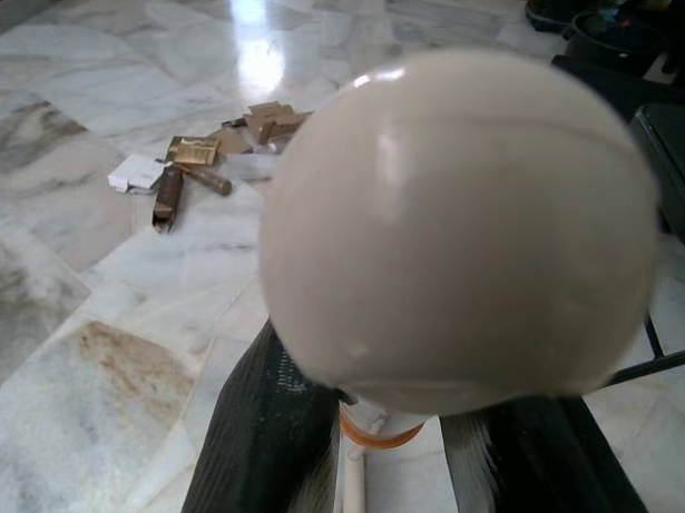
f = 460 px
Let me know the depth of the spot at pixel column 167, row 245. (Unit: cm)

104.8 centimeters

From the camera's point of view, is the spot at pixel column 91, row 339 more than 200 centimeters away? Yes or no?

no

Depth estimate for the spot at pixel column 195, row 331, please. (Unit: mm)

908 millimeters

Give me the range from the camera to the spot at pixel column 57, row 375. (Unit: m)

0.832 meters

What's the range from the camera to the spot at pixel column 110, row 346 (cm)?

87.6 centimeters

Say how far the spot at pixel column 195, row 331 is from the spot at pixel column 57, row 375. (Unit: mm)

247 millimeters

